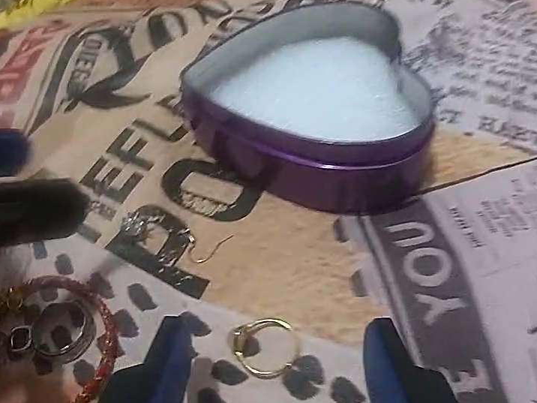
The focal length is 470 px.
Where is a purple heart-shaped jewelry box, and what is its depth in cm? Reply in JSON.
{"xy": [330, 176], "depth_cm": 15.7}
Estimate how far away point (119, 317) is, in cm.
14.2
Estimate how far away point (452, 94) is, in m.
0.199
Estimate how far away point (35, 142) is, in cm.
20.6
